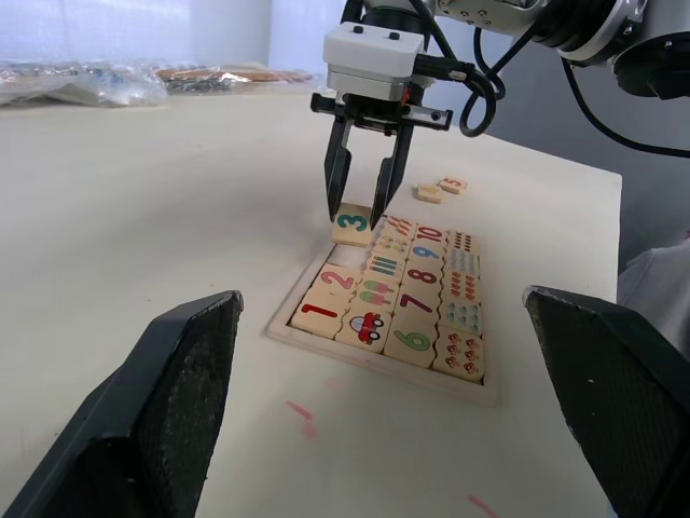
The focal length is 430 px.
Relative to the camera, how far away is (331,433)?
0.610 feet

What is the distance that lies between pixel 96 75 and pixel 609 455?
0.632 meters

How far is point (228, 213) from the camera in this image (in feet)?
1.110

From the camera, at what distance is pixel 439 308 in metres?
0.275

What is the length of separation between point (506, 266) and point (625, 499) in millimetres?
297

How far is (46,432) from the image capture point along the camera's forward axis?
16.2 cm

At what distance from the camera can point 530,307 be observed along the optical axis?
101mm

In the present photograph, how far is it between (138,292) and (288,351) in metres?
0.093

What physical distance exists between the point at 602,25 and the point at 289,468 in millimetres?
326

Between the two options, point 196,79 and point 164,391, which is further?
point 196,79

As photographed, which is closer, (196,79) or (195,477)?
(195,477)

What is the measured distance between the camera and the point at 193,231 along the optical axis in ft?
1.002

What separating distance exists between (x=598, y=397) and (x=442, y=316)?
194 millimetres

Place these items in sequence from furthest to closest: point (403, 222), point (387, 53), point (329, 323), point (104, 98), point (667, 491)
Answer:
point (104, 98)
point (403, 222)
point (329, 323)
point (387, 53)
point (667, 491)

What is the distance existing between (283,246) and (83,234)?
0.132 m

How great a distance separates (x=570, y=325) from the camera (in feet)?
0.274

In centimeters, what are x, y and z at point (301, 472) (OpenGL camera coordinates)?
(-1.7, -8.5, -16.8)

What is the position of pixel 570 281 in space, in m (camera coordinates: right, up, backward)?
(0.188, -0.019, -0.350)

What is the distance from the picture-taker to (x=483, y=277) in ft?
1.064

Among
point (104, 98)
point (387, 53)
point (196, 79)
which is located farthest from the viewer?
point (196, 79)

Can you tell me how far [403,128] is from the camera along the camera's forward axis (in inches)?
11.57

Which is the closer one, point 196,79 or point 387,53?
point 387,53

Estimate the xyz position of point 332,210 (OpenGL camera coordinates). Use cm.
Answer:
(-0.9, 3.5, -32.1)
